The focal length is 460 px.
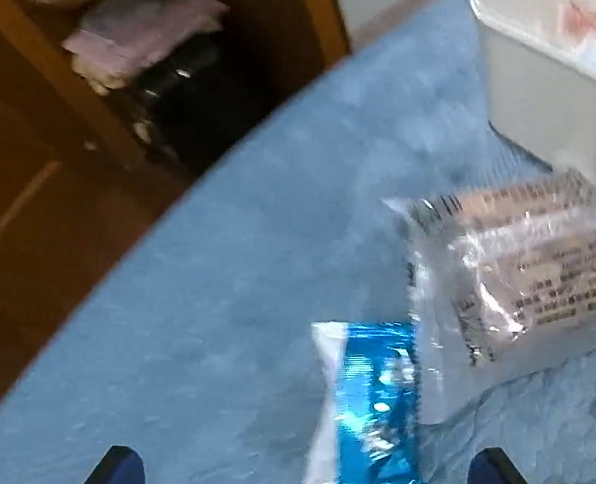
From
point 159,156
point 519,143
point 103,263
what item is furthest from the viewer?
point 159,156

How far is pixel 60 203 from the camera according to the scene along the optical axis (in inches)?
49.72

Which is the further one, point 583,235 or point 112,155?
point 112,155

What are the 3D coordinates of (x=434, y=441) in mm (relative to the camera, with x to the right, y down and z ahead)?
(60, 84, 177)

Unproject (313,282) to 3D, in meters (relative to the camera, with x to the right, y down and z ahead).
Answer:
(0.008, 0.020, 0.231)

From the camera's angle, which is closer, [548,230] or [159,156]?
[548,230]

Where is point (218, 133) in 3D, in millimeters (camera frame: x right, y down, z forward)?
(-178, -250, 1008)

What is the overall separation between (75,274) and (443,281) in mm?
1263

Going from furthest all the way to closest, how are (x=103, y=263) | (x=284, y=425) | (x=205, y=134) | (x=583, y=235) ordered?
1. (x=103, y=263)
2. (x=205, y=134)
3. (x=284, y=425)
4. (x=583, y=235)

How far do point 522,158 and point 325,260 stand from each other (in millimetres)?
126

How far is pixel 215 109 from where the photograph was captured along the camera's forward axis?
3.140ft

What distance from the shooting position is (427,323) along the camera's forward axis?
0.603 ft

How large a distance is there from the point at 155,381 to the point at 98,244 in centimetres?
114.5

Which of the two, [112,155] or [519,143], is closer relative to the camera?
[519,143]

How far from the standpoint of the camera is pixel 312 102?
29.5cm

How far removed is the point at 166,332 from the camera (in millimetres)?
241

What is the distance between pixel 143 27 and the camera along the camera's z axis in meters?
0.82

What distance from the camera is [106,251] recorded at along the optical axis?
4.029 feet

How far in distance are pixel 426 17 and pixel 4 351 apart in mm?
1417

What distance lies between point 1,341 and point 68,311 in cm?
31.5

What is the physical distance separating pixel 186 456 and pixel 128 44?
0.85 m

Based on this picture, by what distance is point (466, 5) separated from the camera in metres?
0.31

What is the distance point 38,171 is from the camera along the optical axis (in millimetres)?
1156
